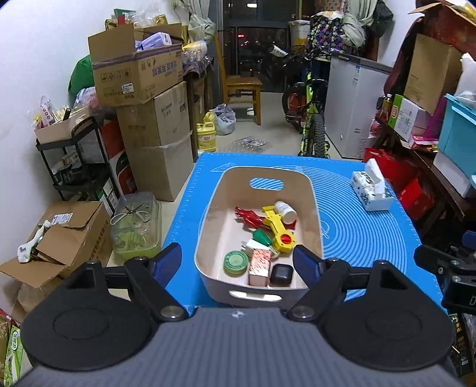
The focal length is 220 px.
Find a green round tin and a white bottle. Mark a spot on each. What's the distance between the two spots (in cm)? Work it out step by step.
Green round tin: pixel (236, 262), depth ≈ 43.3 cm
White bottle: pixel (286, 208), depth ≈ 51.5 cm
Offset across the image ≈ 15.5 cm
Depth offset = 51.5 - 43.3 = 8.2 cm
Straight-line distance = √(offset across the image² + depth offset²) = √(15.5² + 8.2²) = 17.5 cm
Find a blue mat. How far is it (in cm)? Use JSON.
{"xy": [366, 235], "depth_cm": 50.1}
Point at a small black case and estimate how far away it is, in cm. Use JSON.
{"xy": [281, 275], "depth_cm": 40.4}
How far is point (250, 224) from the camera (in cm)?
51.4
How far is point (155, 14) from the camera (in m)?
1.286
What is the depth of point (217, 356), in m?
0.042
